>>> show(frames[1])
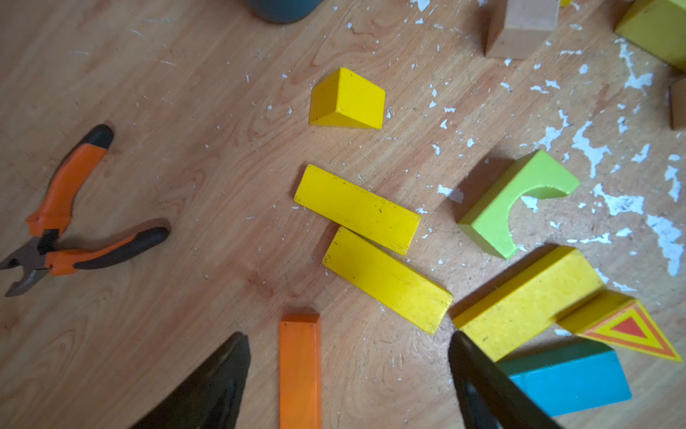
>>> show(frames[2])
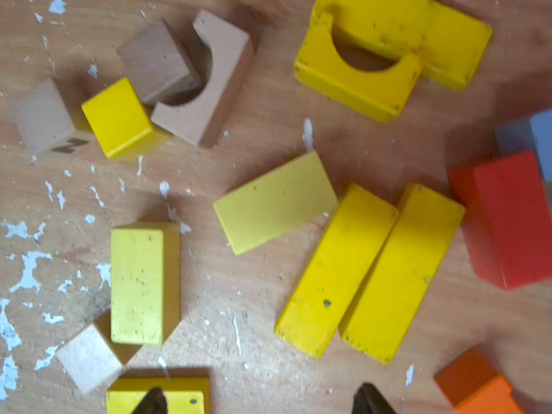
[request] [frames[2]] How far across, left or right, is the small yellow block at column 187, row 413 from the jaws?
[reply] Estimate: 4.6 centimetres to the left.
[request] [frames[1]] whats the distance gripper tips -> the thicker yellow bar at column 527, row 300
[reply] 13.2 centimetres from the fingertips.
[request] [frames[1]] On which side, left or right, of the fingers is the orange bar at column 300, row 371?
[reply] Left.
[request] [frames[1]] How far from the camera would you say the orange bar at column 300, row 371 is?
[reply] Roughly 17.5 centimetres.
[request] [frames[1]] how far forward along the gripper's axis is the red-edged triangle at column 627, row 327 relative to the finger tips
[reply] The red-edged triangle at column 627, row 327 is 3.0 centimetres ahead.
